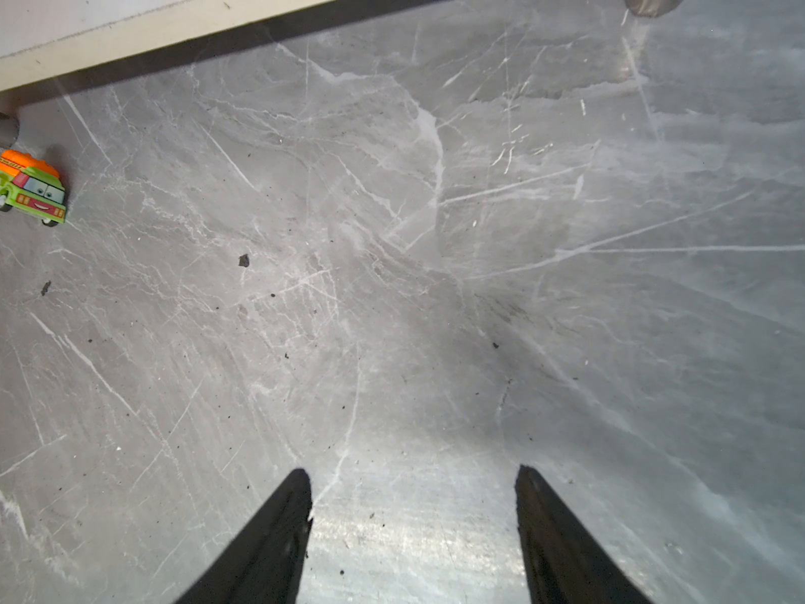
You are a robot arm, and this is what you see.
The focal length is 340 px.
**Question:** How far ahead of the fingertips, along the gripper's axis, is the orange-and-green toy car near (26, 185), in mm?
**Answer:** approx. 170 millimeters

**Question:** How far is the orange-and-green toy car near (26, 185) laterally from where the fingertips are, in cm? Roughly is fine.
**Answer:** 25 centimeters left

